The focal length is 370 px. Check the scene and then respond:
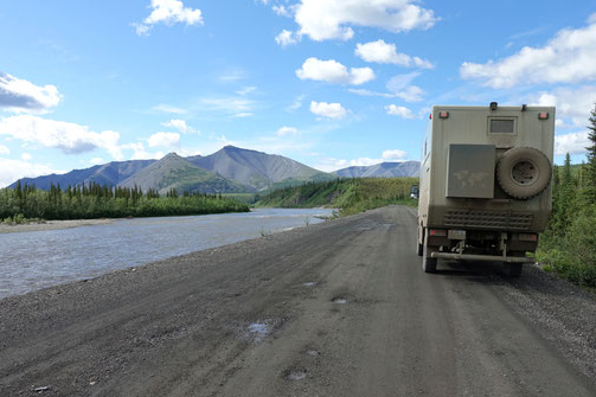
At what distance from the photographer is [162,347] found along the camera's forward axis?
4.75 m

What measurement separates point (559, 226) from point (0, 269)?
4487cm

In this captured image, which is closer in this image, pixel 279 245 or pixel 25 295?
pixel 25 295

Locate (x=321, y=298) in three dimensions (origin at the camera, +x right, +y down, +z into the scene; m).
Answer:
(0.46, 1.91, 7.06)

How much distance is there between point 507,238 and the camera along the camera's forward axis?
26.5 ft

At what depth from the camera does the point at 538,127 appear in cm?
777

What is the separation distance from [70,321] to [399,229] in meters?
19.7

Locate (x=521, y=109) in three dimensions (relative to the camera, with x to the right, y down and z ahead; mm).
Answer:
(4803, -1896, 7883)

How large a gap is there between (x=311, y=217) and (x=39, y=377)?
57.0 m

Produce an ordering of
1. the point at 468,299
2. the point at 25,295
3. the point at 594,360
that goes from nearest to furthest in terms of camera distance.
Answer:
the point at 594,360, the point at 468,299, the point at 25,295

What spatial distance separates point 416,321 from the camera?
5643 mm

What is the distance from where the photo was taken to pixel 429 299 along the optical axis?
695 centimetres

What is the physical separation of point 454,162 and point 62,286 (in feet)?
31.8

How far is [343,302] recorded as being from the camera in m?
6.71

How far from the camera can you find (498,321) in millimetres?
5665

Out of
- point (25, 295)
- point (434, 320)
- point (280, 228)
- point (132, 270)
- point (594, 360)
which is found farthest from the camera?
point (280, 228)

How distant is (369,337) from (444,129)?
17.0 feet

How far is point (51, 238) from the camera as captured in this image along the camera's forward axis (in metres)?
29.6

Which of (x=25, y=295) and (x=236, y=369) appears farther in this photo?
(x=25, y=295)

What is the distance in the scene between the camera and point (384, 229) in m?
22.9

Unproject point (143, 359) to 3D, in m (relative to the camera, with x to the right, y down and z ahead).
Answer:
(-1.82, 1.91, 4.40)

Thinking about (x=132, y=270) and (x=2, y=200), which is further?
(x=2, y=200)

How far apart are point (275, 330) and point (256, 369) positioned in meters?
1.29
